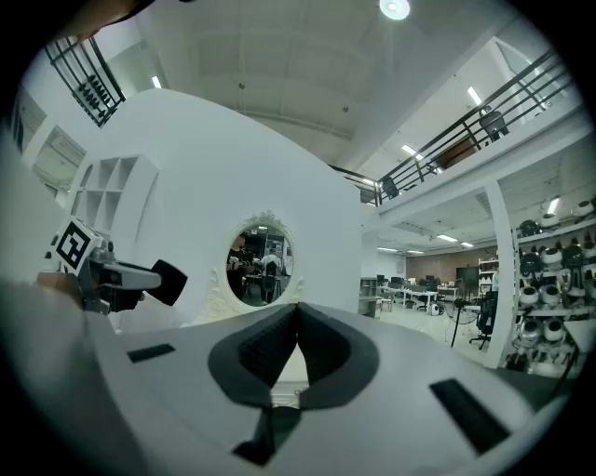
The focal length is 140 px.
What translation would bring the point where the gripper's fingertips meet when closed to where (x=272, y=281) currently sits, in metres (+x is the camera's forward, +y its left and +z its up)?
(0.836, 0.170, -0.259)

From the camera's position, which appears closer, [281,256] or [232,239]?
[232,239]

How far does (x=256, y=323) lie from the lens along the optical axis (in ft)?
0.26

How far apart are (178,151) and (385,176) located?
421.9 cm

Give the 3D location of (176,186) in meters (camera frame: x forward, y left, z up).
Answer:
(0.790, 0.870, 0.360)

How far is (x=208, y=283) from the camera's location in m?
0.78

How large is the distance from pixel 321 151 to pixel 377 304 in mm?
5947

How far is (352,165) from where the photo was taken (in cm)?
462.7

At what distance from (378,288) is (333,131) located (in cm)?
604.9

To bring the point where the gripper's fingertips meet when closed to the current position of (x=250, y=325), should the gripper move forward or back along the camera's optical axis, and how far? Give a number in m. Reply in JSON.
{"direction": "back", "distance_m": 0.033}

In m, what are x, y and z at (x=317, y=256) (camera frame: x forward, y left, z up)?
(1.036, -0.143, -0.148)

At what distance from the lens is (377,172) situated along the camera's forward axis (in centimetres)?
503.0

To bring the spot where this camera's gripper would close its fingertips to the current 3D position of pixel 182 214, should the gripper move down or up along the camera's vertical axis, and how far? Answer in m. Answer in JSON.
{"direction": "up", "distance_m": 0.202}

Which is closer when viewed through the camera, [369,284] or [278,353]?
[278,353]

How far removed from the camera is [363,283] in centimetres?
422.2

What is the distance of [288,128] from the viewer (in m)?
4.16

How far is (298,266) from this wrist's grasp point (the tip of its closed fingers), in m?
0.87

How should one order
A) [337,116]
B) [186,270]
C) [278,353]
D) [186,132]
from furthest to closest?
[337,116] → [186,132] → [186,270] → [278,353]

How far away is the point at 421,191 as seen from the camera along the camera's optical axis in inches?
79.55

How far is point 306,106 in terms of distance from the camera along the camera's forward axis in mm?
3365

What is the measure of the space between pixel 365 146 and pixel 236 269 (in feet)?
16.54

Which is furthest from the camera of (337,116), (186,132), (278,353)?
(337,116)

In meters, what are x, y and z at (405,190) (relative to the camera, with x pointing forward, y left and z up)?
(2.763, -2.549, 1.100)

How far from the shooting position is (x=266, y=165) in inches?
41.05

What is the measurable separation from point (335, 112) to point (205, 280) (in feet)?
17.03

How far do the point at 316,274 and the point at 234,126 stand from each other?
1.47 metres

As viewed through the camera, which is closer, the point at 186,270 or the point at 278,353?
the point at 278,353
